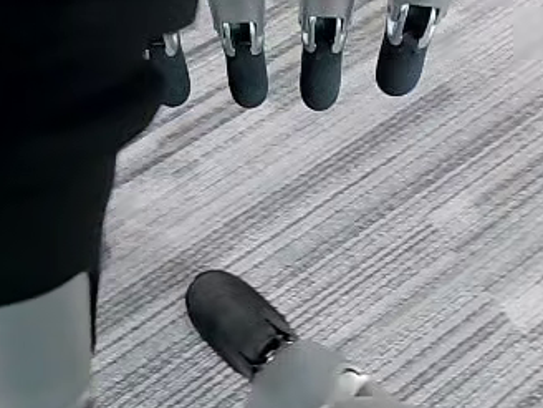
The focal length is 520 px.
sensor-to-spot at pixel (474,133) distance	56 cm.
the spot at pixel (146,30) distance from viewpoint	6 cm.
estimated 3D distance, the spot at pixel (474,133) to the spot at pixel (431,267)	16 cm.
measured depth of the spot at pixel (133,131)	7 cm.
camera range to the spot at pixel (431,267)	51 cm.
